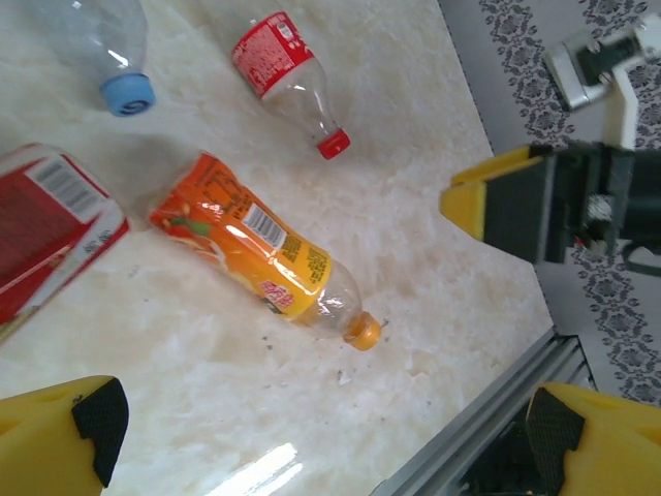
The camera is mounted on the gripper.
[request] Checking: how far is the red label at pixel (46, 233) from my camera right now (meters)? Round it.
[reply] 0.19 m.
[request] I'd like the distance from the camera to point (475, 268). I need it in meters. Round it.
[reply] 0.56 m.
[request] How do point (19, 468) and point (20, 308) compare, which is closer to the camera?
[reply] Point (19, 468).
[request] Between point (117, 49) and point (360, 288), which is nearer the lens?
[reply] Point (117, 49).
